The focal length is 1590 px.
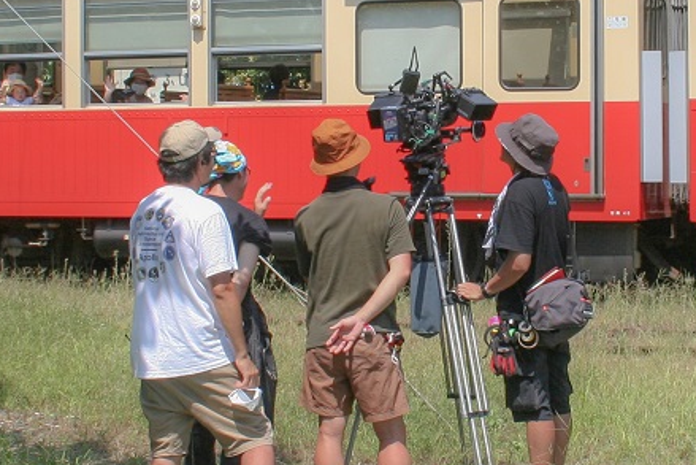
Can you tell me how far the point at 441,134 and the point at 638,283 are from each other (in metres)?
5.91

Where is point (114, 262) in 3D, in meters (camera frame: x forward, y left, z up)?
(15.03, 2.22, -0.29)

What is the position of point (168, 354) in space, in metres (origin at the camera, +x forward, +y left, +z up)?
(6.10, 0.69, -0.47)

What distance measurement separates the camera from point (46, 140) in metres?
14.5

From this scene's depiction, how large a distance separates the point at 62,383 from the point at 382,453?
3.70 m

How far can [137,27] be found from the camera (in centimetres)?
1408

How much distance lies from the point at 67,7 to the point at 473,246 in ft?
14.0

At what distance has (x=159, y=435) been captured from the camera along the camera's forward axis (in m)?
6.25

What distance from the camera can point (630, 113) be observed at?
12831 millimetres

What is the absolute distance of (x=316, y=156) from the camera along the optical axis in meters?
6.50

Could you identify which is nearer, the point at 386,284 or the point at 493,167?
the point at 386,284

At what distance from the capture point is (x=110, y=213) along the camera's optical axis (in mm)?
14257

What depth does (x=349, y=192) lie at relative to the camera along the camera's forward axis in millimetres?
6457

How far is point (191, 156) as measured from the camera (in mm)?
6151

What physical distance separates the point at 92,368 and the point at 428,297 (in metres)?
3.83

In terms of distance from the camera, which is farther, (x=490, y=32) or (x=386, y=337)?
(x=490, y=32)

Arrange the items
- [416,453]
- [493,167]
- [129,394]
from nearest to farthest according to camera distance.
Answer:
[416,453], [129,394], [493,167]

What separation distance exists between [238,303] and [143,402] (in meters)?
0.60

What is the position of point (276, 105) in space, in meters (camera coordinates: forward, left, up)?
(13.61, 0.61, 1.09)

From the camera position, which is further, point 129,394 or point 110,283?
point 110,283

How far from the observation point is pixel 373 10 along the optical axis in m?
13.4

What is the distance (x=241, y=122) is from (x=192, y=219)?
7.75 metres

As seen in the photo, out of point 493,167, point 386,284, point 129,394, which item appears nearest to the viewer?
point 386,284
